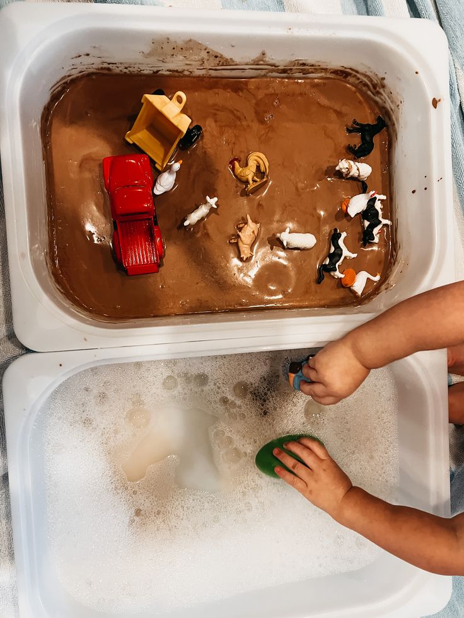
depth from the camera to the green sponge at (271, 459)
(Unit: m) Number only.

0.622

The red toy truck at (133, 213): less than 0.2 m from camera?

no

